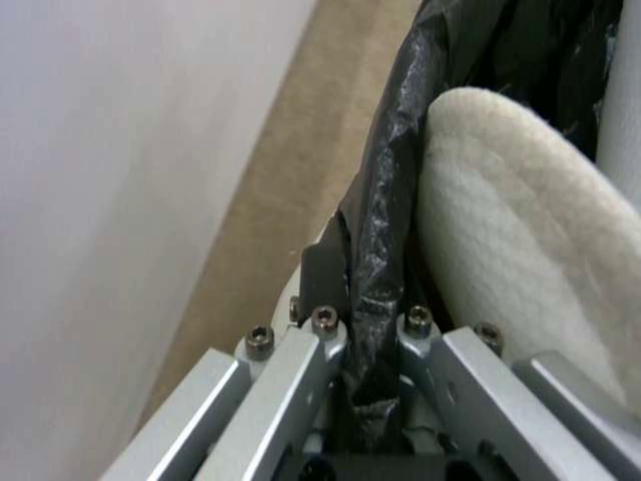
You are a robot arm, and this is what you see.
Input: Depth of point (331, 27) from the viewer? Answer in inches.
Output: 28.9 in
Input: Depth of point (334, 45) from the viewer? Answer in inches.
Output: 28.2 in
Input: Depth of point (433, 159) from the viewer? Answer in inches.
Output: 4.7 in
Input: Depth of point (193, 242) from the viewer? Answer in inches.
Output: 17.5 in
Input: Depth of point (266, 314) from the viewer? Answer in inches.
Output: 19.6 in
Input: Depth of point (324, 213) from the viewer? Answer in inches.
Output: 22.5 in
